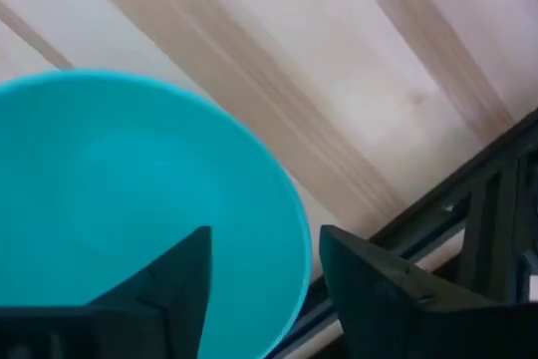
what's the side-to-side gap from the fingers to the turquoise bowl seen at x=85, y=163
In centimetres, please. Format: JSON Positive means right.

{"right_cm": -8.5}

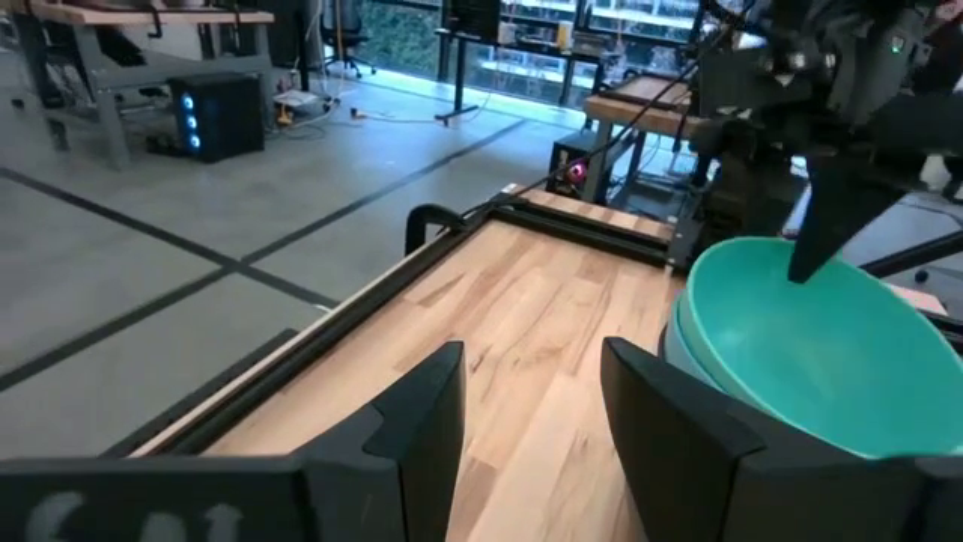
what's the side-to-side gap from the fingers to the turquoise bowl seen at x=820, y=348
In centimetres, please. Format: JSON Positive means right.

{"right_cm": 20.3}

